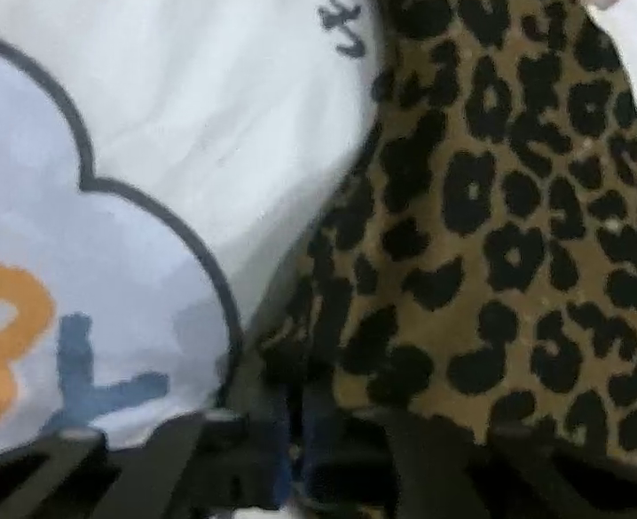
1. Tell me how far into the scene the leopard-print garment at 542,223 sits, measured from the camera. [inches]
7.7
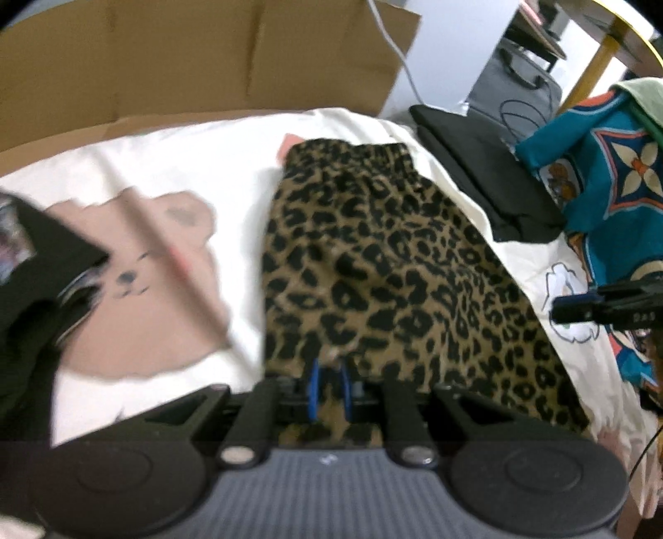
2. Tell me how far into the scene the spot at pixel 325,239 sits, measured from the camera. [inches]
9.8
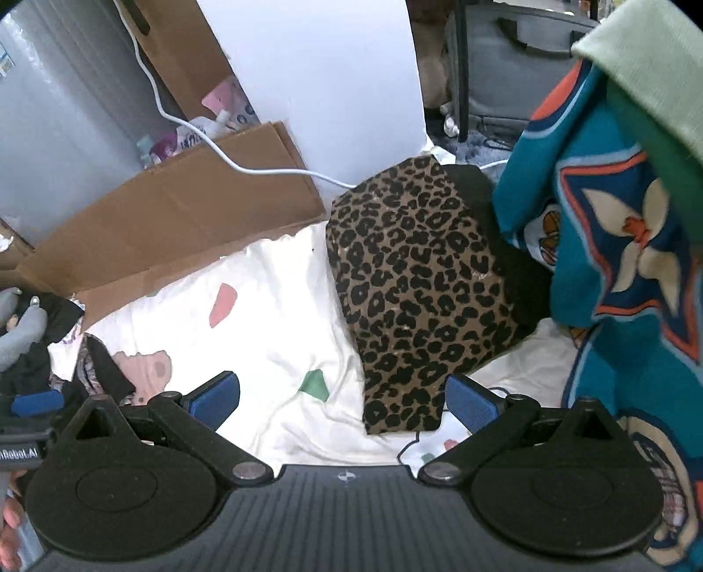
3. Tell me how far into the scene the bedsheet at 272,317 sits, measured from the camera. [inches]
20.7
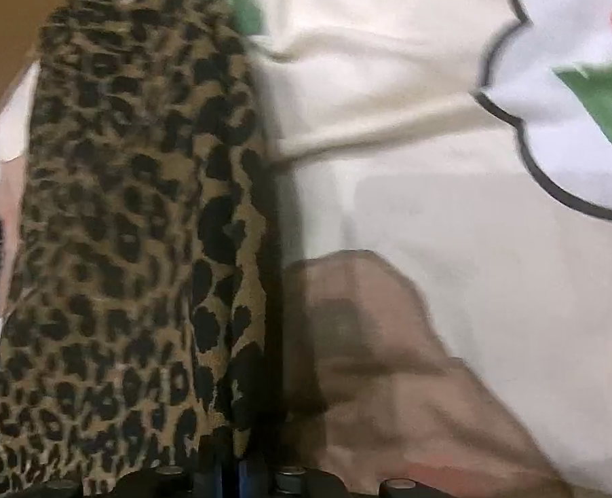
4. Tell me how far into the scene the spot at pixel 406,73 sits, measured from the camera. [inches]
7.4
